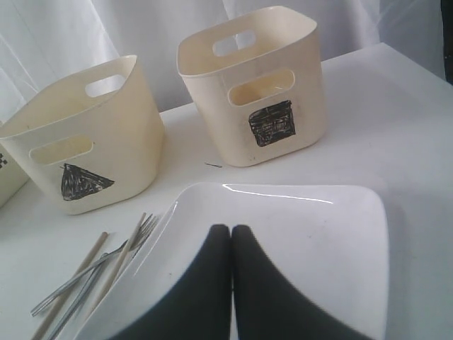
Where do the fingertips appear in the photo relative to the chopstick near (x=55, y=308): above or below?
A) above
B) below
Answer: A) above
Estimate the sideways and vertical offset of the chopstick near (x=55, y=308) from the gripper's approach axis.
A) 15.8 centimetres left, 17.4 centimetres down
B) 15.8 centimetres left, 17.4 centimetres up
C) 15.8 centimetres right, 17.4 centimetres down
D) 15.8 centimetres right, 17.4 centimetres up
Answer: A) 15.8 centimetres left, 17.4 centimetres down
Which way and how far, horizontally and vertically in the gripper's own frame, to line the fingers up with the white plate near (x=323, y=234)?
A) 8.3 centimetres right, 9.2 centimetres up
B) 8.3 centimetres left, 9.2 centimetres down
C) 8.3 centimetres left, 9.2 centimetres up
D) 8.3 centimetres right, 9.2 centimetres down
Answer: D) 8.3 centimetres right, 9.2 centimetres down
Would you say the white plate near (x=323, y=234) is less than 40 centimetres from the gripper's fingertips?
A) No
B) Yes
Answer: B) Yes
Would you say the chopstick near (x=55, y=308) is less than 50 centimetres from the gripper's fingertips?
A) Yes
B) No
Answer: A) Yes
